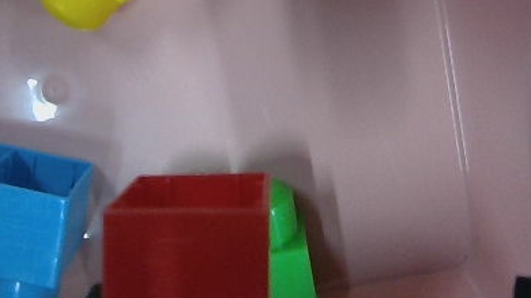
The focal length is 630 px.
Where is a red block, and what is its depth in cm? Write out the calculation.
Pixel: (187, 237)
Edge pixels: (104, 283), (267, 283)
Apparent size = 267 − 104 = 163 px
Physical size ≈ 3.3 cm
Distance from the camera = focal length × physical size / apparent size = 630 × 3.3 / 163 = 12.8 cm
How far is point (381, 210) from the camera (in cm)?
25.8
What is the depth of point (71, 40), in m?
0.244
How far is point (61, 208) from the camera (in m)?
0.223
